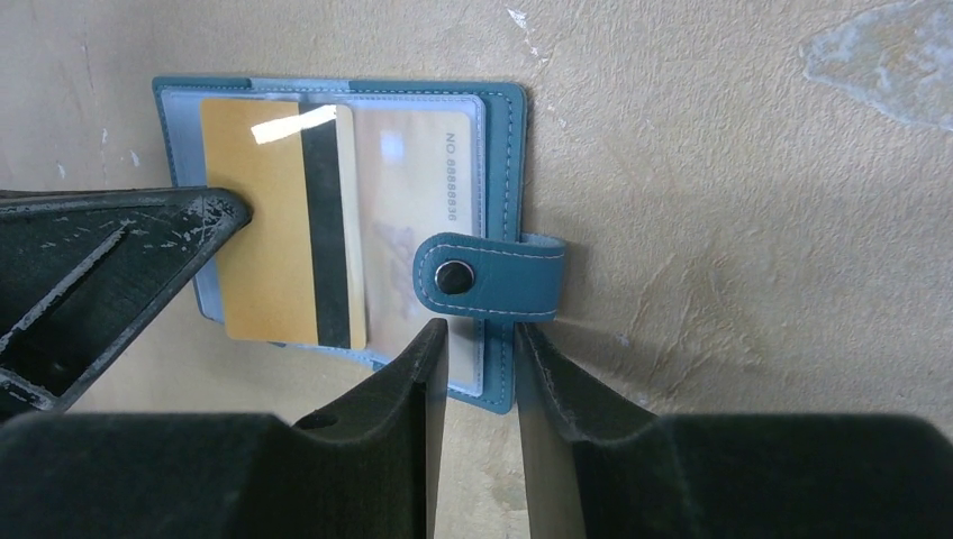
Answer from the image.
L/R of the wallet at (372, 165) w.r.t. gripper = Left
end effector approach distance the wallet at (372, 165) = 4 cm
